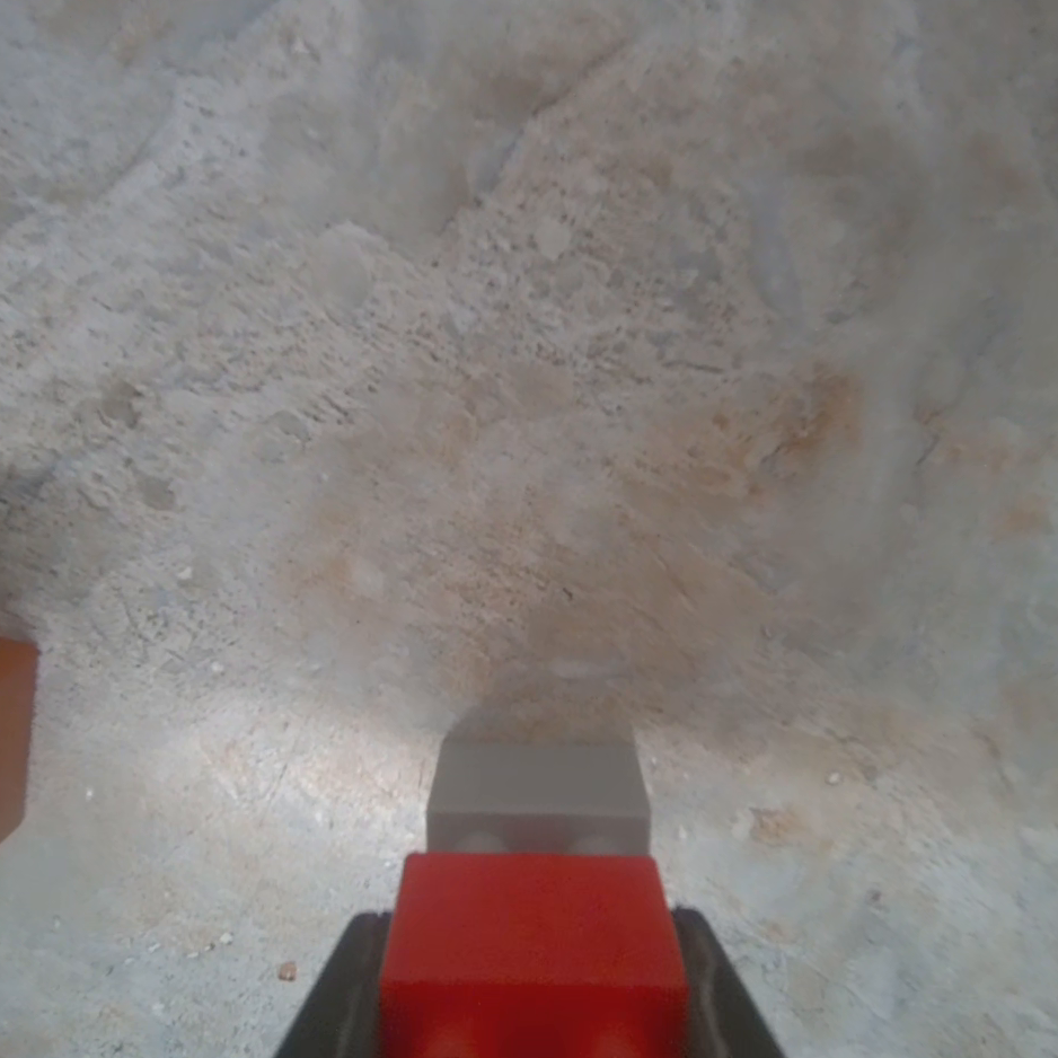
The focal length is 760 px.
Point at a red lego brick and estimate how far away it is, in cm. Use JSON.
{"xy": [535, 989], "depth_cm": 7.2}
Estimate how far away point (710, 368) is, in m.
0.114
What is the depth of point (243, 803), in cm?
13.0
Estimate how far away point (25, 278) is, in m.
0.114
